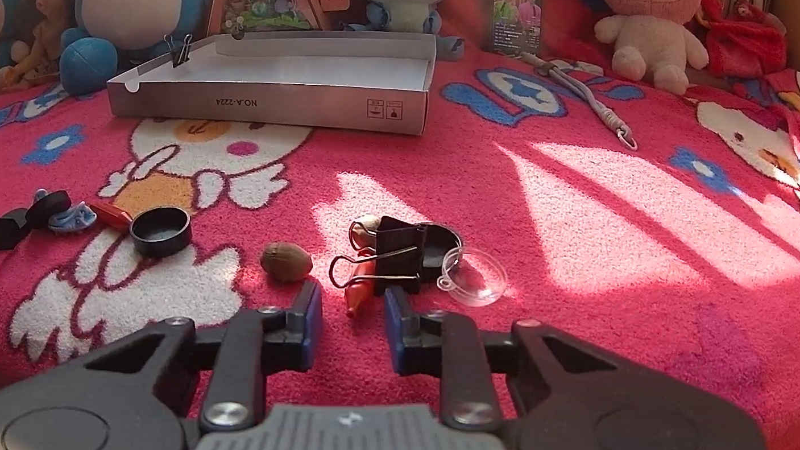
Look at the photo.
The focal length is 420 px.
(1) With the origin at the nut at <286, 263> and x increasing to the left in the image, is the black metal binder clip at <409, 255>'s x coordinate negative or positive?
Solution: negative
(2) Moving from the nut at <286, 263> to the black metal binder clip, does the horizontal pixel coordinate increase?
Solution: yes
